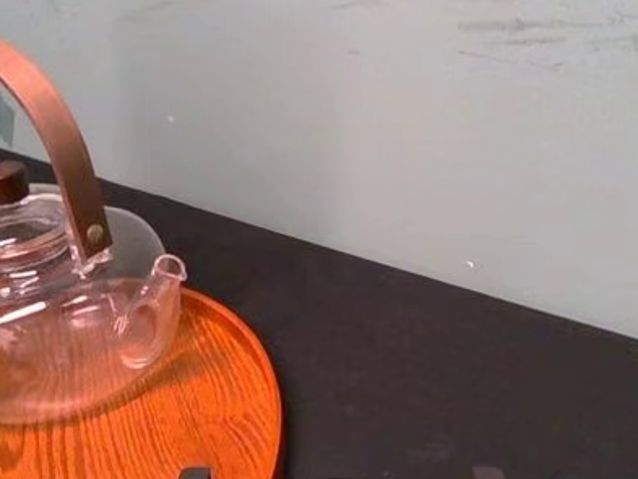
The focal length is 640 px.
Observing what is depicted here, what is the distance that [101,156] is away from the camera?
0.69m

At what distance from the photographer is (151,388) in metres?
0.35

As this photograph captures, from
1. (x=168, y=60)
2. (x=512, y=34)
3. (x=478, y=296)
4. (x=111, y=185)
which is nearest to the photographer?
(x=512, y=34)

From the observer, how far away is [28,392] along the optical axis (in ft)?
1.04

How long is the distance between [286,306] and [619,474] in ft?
0.74

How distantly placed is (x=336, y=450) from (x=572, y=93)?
0.22 metres

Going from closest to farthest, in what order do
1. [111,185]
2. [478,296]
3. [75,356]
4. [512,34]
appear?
1. [75,356]
2. [512,34]
3. [478,296]
4. [111,185]

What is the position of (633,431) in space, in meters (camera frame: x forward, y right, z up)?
(0.296, 0.150, -0.091)

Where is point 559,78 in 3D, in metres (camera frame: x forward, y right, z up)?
(0.349, 0.128, 0.085)

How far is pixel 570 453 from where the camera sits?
0.29m

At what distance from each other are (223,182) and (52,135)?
0.28 metres

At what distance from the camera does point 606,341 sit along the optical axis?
1.183 ft

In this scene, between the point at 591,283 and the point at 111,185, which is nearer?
the point at 591,283

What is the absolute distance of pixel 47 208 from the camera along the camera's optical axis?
33.8 centimetres

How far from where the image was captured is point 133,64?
588mm

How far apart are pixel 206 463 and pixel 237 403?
0.04 m

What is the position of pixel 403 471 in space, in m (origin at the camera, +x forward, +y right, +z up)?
(0.286, 0.039, -0.107)

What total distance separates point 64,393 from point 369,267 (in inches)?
9.11

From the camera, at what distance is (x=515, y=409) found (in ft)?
1.04

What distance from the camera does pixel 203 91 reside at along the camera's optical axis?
540 millimetres

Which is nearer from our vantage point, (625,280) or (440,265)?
(625,280)

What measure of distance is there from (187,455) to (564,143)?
0.857ft

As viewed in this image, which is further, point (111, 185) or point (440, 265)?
point (111, 185)
